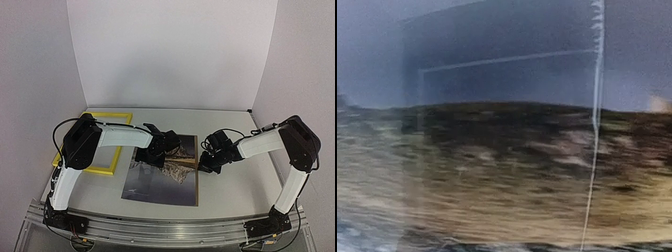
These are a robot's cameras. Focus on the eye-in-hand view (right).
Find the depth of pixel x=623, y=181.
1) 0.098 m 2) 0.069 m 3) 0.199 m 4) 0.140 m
1
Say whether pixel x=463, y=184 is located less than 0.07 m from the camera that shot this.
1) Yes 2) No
2
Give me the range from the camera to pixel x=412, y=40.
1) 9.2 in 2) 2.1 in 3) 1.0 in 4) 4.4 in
4
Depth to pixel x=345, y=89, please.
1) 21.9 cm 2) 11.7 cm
2
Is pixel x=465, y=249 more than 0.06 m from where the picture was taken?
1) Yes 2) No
1
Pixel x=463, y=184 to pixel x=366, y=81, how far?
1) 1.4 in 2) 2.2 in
2
